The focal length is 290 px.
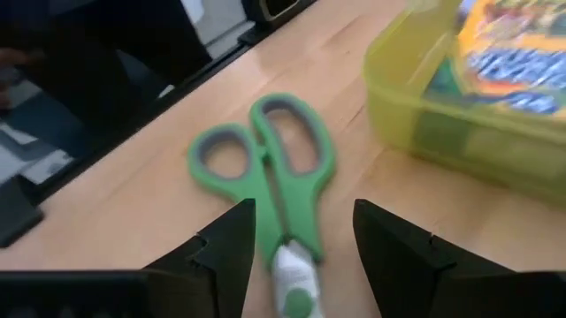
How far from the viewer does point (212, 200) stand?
15.6 centimetres

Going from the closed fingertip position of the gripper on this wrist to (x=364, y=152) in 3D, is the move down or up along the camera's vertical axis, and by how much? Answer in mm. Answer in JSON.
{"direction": "up", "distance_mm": 23}

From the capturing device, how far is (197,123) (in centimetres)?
20.4

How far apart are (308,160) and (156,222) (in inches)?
3.59

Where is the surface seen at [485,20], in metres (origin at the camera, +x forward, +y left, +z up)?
(0.143, -0.104, 0.071)

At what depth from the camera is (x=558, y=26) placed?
128 millimetres

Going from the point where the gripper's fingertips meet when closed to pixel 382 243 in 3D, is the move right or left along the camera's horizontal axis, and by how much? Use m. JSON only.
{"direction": "right", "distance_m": 0.019}

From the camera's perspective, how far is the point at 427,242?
0.229ft

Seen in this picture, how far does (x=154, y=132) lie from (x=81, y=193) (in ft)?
0.203

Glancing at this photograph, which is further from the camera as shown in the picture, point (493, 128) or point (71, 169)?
point (71, 169)

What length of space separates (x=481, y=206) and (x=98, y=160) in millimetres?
234

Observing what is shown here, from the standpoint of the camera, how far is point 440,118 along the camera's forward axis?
108 mm

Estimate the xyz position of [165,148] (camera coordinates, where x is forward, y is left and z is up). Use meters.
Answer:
(0.197, 0.080, 0.008)

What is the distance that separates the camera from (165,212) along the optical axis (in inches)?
6.34

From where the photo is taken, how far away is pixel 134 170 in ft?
0.628

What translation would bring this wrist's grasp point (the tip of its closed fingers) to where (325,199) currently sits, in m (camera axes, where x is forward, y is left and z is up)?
(0.027, -0.011, 0.000)

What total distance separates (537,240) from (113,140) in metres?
0.249

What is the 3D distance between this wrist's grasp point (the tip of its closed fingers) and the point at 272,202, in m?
0.032

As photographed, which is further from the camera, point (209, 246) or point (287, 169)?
point (287, 169)

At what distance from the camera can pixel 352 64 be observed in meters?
0.199

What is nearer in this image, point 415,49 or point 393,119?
point 393,119

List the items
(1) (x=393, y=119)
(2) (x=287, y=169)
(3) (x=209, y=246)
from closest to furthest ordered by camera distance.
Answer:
(3) (x=209, y=246), (1) (x=393, y=119), (2) (x=287, y=169)

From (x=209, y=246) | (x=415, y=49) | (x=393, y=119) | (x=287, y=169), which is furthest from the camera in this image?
(x=415, y=49)

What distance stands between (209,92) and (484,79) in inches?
6.96

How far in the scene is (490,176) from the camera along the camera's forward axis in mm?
116

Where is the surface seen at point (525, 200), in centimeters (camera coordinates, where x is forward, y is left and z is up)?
(11.4, -9.9, -1.6)

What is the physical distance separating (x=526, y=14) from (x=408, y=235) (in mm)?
141
